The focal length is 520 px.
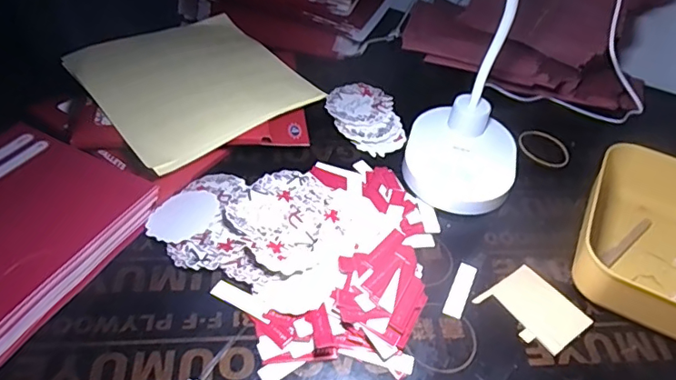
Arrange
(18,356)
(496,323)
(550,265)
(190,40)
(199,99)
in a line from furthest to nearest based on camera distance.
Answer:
1. (190,40)
2. (199,99)
3. (550,265)
4. (496,323)
5. (18,356)

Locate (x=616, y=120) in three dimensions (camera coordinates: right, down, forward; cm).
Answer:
(36.1, -9.0, 66.8)

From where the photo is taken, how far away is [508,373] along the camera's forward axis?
419mm

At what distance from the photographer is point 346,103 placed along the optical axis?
624 mm

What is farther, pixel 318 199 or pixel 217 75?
pixel 217 75

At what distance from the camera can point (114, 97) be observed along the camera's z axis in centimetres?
55.7

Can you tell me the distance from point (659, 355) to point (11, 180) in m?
0.61

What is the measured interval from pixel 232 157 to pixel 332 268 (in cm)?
18.7

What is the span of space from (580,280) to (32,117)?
569 millimetres

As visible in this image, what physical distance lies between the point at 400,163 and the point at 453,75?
8.47 inches

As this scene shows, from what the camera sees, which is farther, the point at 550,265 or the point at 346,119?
the point at 346,119

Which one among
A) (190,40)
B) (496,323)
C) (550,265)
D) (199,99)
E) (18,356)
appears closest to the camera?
(18,356)

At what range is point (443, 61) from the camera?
0.73m

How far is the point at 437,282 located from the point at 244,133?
0.811ft

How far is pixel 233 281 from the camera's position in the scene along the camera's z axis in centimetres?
45.7

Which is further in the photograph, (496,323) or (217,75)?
(217,75)

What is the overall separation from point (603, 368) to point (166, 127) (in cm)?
46.5

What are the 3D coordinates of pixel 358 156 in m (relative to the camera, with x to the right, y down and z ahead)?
(0.023, -0.038, 0.589)

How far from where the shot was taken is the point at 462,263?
0.49 m

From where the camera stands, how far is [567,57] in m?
0.67

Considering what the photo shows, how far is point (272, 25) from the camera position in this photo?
2.551 feet

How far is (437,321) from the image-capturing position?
448mm

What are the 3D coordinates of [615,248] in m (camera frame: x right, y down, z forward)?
(0.277, 0.059, 0.515)
